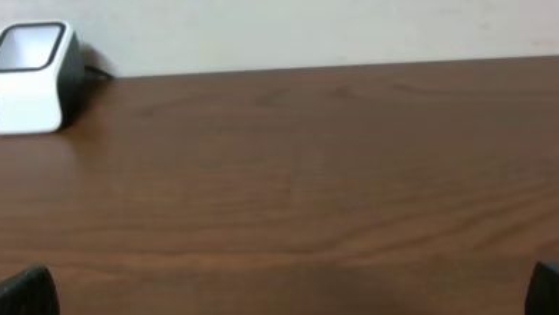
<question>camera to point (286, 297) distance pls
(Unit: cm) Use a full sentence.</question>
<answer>Point (286, 297) has a depth from the camera of 29.6 centimetres.</answer>
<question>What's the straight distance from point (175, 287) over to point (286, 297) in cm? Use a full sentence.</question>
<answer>A straight line from point (175, 287) to point (286, 297) would be 7.4 centimetres long.</answer>
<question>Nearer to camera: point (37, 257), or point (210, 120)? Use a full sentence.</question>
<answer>Weighing point (37, 257) against point (210, 120) for camera distance, the nearer is point (37, 257).</answer>
